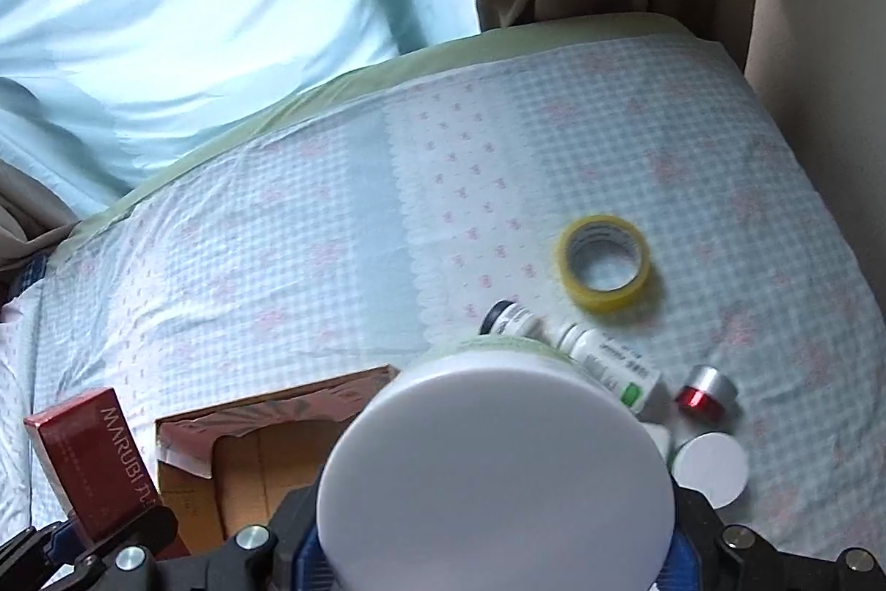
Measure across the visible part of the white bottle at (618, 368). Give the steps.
Physical size ~ 10.6 cm
Edges: (564, 323), (649, 394)
Size in pixels = sqrt((649 - 564)**2 + (394 - 323)**2) = 111 px
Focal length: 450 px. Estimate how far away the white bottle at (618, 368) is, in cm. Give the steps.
Distance = focal length * physical size / size in pixels = 450 * 10.6 / 111 = 43.0 cm
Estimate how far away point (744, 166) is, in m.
0.476
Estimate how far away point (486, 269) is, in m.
0.494
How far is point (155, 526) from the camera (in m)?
0.132
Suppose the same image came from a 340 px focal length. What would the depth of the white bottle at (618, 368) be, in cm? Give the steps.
Distance = focal length * physical size / size in pixels = 340 * 10.6 / 111 = 32.5 cm
